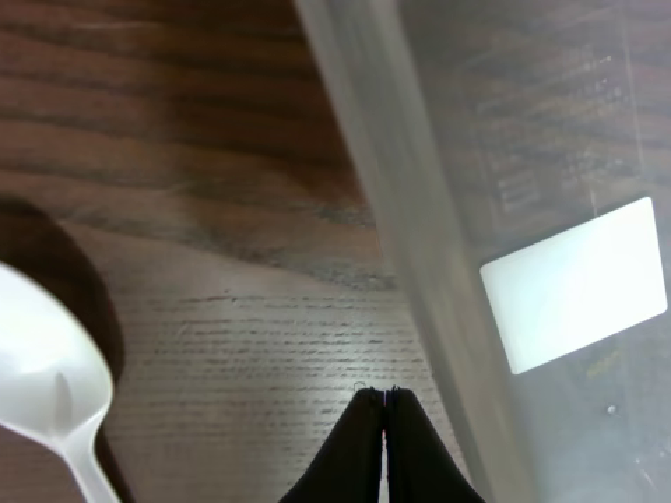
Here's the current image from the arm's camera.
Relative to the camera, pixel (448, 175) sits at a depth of 5.2 inches.
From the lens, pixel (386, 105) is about 4.9 inches away.
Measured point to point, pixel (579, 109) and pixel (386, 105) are 2.3 inches apart.
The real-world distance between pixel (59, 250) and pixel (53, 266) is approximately 0.2 inches.
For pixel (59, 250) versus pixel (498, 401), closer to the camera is pixel (59, 250).
